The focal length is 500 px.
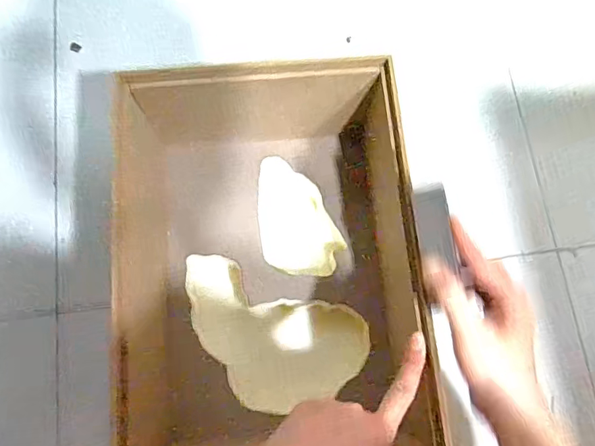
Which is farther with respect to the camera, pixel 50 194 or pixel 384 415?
pixel 50 194

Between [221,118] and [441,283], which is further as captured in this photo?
[221,118]

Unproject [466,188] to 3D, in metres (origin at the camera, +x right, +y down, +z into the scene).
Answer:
(0.212, -0.043, 0.625)

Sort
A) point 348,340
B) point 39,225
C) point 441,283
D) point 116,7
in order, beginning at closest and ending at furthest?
point 441,283
point 348,340
point 39,225
point 116,7

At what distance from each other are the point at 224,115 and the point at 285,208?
122 millimetres

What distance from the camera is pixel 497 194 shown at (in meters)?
0.61

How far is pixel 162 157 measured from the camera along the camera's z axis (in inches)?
20.35

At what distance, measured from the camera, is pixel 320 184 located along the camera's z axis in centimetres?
56.3

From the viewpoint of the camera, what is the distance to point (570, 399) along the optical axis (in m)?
0.55

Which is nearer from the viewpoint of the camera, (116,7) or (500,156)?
(500,156)

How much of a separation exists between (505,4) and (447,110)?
0.877 feet

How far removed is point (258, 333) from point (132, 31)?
1.481ft

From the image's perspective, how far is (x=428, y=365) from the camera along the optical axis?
0.38 meters

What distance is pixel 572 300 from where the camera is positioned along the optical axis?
0.58 meters

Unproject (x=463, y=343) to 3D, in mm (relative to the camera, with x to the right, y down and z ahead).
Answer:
(116, 84, 349)

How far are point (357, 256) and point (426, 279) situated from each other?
17.3 cm

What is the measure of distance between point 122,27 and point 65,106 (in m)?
0.15

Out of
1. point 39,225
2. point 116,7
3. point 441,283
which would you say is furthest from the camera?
point 116,7

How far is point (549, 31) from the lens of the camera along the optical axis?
74.1 centimetres

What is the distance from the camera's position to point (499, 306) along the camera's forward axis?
0.37 m

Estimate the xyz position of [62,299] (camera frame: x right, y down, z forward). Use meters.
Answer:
(-0.273, 0.089, 0.579)

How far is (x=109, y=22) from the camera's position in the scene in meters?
0.69

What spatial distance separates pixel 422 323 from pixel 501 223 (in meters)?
0.27
